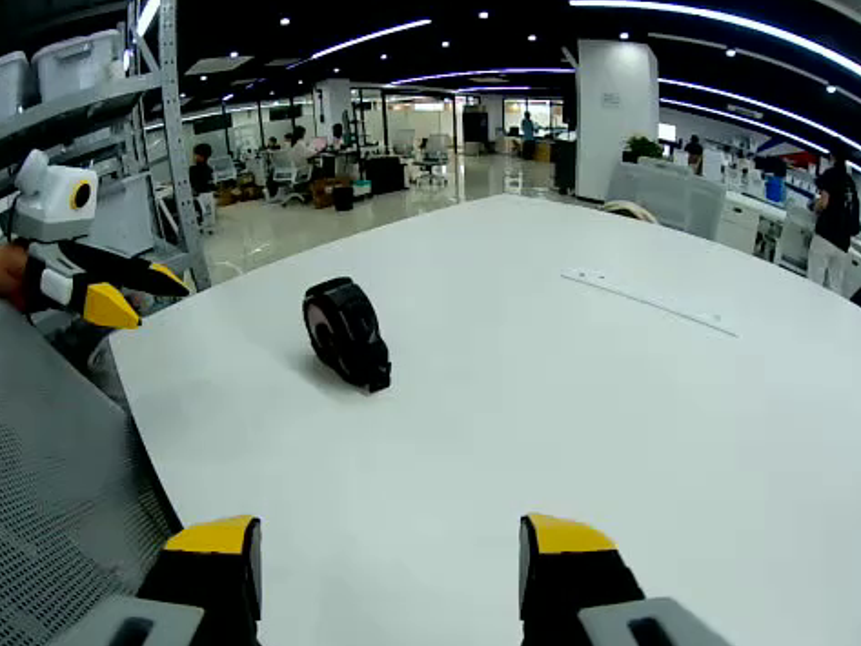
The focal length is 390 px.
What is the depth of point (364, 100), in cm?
511.2
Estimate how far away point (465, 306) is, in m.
0.48
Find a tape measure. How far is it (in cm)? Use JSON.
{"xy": [346, 343], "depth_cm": 33.3}
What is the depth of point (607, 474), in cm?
23.8
